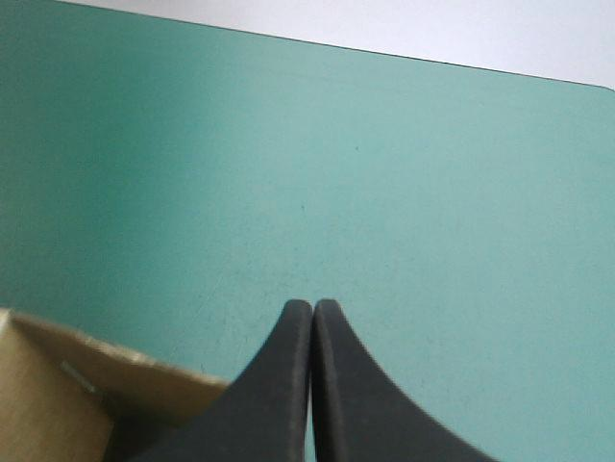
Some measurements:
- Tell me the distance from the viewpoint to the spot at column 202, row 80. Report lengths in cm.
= 49.8
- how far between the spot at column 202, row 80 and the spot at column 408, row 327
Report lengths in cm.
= 32.1
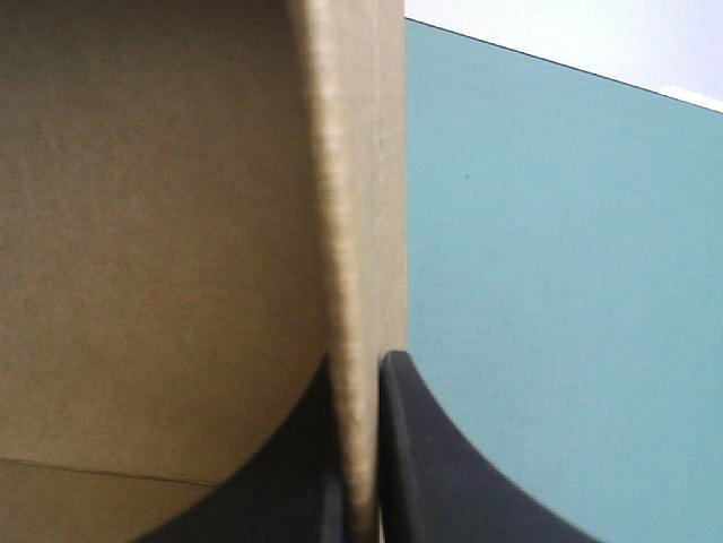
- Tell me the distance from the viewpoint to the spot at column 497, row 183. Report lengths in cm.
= 46.5
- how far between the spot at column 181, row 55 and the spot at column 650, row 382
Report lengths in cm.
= 40.7
